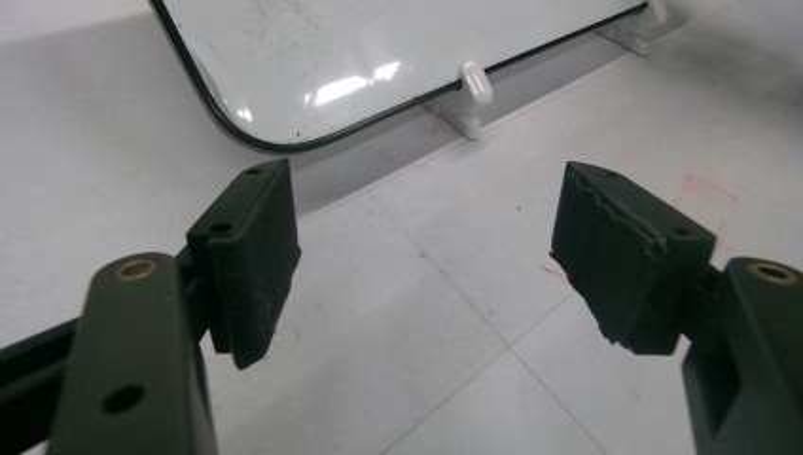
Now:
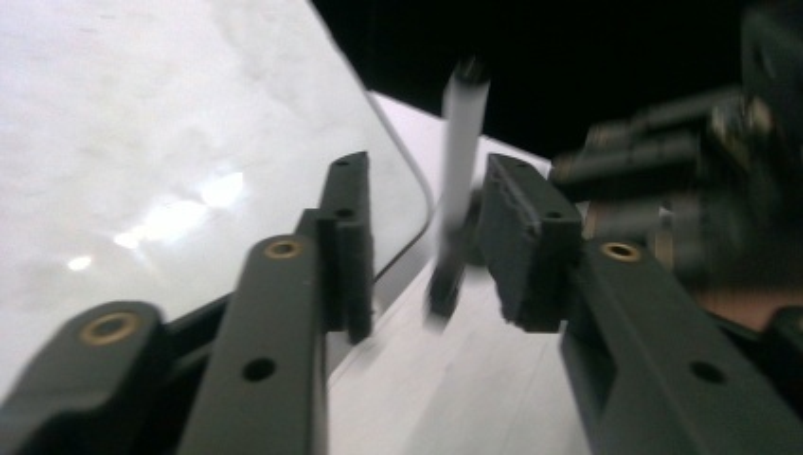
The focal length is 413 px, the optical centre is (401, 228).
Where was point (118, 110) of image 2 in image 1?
out of view
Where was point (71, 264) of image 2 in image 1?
out of view
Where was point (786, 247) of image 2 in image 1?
out of view
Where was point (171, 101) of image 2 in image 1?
out of view
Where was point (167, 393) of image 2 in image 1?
on the gripper
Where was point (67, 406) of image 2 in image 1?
on the gripper
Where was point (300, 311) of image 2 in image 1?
on the gripper
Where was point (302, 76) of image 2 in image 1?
out of view
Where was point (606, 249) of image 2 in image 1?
on the gripper
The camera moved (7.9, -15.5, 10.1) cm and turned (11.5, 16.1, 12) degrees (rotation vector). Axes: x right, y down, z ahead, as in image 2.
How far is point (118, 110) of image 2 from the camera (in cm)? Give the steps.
In image 1: out of view, so can't triangulate
Depth ≈ 18.0 cm
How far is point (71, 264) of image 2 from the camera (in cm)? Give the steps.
In image 1: out of view, so can't triangulate
Depth ≈ 15.4 cm
